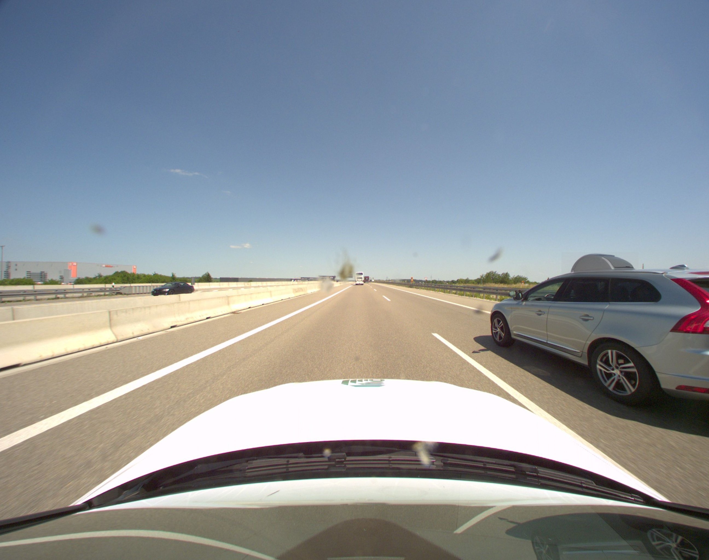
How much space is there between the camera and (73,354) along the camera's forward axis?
18.7 ft

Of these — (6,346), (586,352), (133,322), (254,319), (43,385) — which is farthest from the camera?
(254,319)

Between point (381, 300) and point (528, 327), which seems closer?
point (528, 327)

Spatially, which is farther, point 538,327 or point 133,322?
point 133,322

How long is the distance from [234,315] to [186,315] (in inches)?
91.9

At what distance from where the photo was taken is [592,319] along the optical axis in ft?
11.9

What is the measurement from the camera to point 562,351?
423 cm

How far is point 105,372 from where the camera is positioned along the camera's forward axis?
4.58m

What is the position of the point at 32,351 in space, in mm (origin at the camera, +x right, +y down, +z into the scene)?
(-6253, 1378, 5080)

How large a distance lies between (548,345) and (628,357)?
4.54ft

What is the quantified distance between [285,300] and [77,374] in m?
16.5

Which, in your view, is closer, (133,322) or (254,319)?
(133,322)

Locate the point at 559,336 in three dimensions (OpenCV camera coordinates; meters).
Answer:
(3.17, 0.90, 4.21)

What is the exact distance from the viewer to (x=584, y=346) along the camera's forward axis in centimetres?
377

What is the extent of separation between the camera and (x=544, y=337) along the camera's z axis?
4564 millimetres

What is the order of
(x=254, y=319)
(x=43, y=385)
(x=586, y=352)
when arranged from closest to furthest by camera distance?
(x=586, y=352) < (x=43, y=385) < (x=254, y=319)

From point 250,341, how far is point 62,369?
3.25 meters

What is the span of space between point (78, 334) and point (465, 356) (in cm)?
844

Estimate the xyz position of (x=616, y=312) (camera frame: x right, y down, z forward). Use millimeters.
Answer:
(3253, 423, 3357)

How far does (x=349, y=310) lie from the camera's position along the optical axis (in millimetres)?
13562

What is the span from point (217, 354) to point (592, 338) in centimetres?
650

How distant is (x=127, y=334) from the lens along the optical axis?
7.08m

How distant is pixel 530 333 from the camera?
4935 mm
